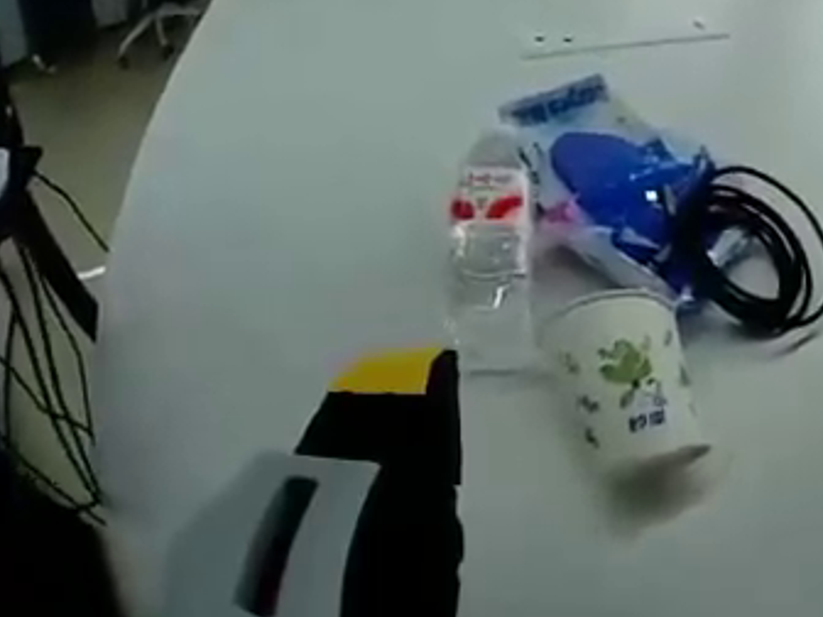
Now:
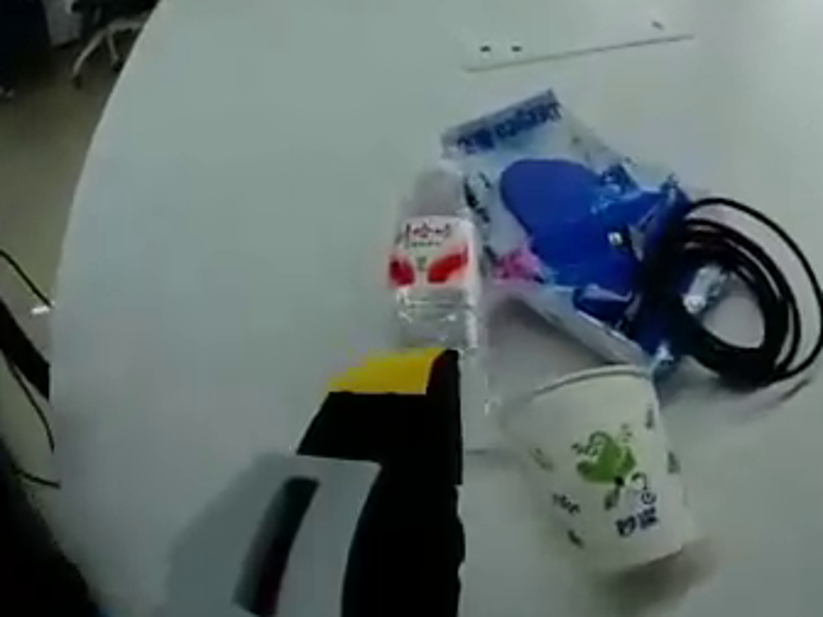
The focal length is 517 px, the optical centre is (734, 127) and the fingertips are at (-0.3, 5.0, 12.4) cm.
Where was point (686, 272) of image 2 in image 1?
[712, 232]
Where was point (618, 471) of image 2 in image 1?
[636, 375]
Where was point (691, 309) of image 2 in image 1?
[715, 262]
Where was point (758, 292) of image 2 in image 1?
[775, 254]
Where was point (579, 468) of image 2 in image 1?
[602, 371]
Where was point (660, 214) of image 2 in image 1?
[691, 180]
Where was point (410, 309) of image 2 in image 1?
[466, 245]
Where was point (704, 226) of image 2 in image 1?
[727, 192]
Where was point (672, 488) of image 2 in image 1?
[682, 397]
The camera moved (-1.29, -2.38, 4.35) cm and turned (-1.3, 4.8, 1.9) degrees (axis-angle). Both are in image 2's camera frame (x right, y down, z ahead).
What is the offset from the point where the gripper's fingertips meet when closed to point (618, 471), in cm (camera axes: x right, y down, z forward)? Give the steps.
Same point in image 1: (636, 375)
Lens distortion: too large to triangulate
Depth ≈ 15.9 cm
Right of the camera ≈ -4.3 cm
Down from the camera ≈ 12.9 cm
Offset = (right, down, depth) − fingertips = (-4.3, 12.9, 15.9) − (-0.3, 5.0, 12.4) = (-4.0, 7.9, 3.5) cm
Between the fingers? no
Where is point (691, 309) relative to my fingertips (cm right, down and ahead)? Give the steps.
Same point in image 1: (715, 262)
Lens distortion: too large to triangulate
Depth ≈ 28.4 cm
Right of the camera ≈ -2.4 cm
Down from the camera ≈ 10.5 cm
Offset = (right, down, depth) − fingertips = (-2.4, 10.5, 28.4) − (-0.3, 5.0, 12.4) = (-2.1, 5.5, 16.0) cm
Between the fingers? no
